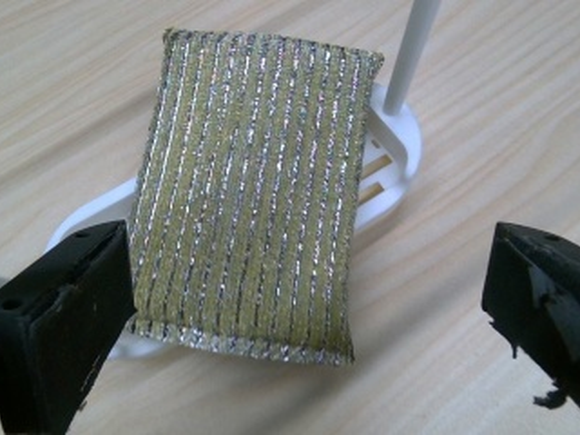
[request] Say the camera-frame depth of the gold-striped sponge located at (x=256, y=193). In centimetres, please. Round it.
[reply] 15 centimetres
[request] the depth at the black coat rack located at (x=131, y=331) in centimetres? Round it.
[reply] I don't see any black coat rack in this image.
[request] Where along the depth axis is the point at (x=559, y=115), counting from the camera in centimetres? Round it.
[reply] 19 centimetres
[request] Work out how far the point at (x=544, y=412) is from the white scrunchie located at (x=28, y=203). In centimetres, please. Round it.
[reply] I can't tell, because I don't see any white scrunchie.
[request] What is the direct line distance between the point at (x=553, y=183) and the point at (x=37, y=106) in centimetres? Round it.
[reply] 26 centimetres
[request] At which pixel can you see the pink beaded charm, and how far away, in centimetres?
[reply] I don't see the pink beaded charm anywhere in the frame.
